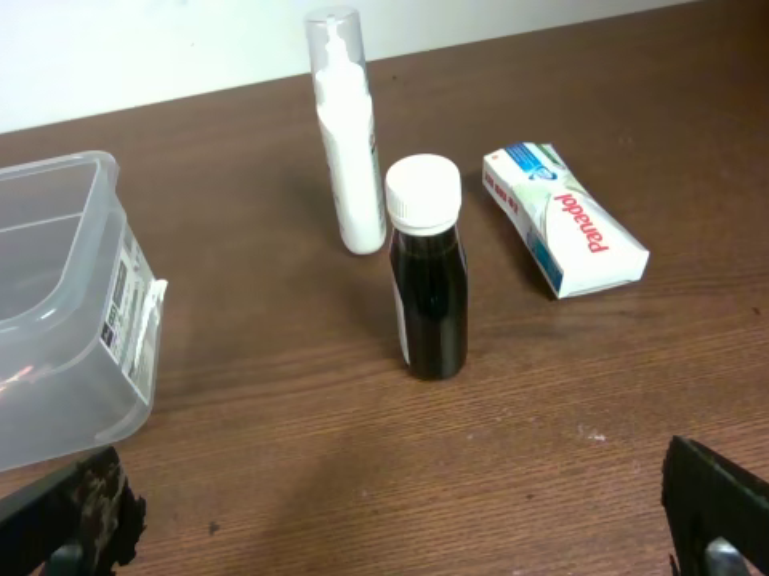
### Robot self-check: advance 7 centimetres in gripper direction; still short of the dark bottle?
Yep.

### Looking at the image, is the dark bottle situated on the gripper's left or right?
right

